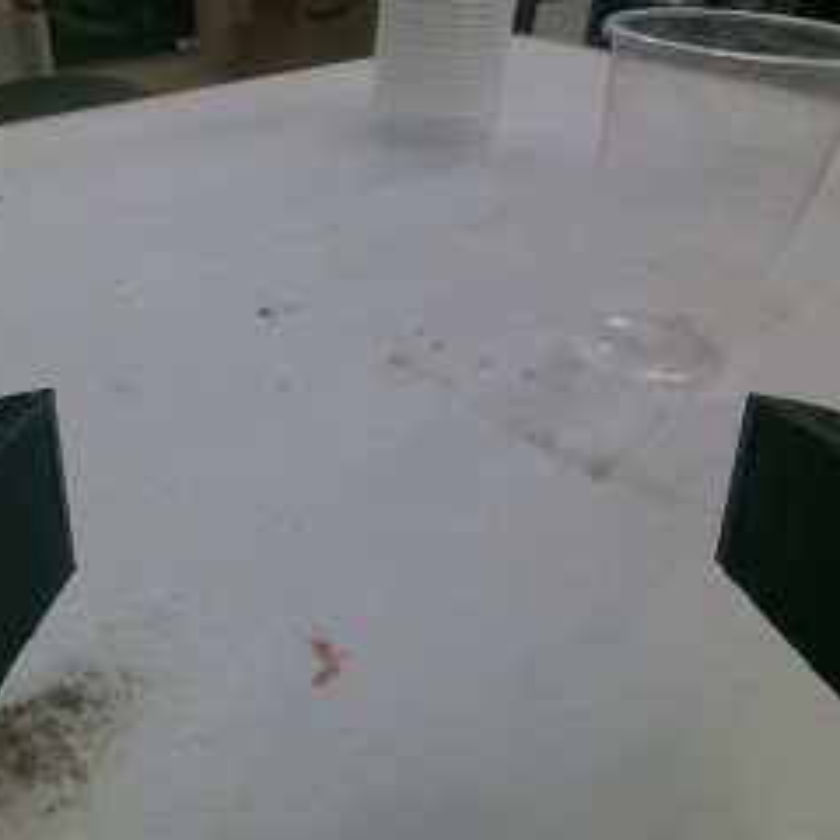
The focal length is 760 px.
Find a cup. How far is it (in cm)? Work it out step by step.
Location: (442, 36)
Opposite edges: (377, 68), (503, 75)
Apparent span = √((503 − 377)² + (75 − 68)²) = 126 px
Actual span ≈ 6.6 cm
Depth = focal length × actual span / apparent span = 760 × 6.6 / 126 = 39.8 cm
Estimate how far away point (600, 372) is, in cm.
23.5
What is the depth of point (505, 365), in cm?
23.6
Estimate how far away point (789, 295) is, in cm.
28.7
